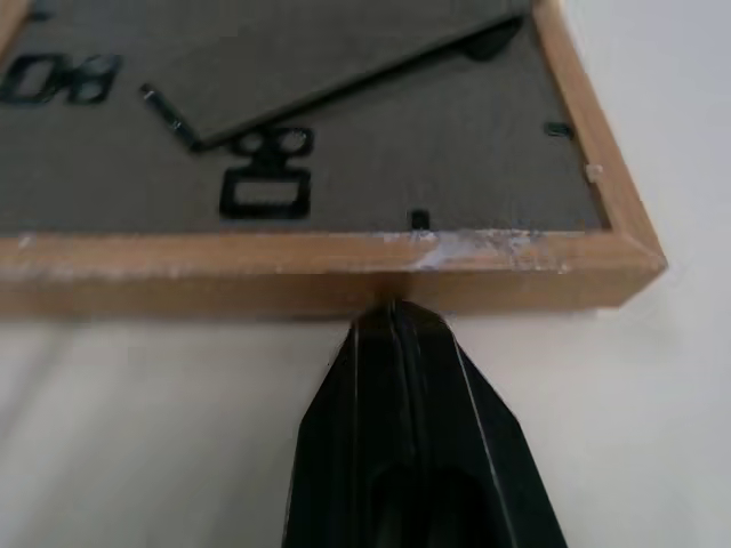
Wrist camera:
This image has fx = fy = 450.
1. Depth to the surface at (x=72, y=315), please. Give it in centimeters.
~9.9 cm
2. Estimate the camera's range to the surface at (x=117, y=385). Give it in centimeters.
~9.9 cm
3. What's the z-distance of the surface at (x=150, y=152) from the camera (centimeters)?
~11.1 cm
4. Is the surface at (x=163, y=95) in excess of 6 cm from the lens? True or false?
True
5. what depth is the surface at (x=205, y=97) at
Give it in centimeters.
~11.9 cm
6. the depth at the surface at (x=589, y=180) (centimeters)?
~10.6 cm
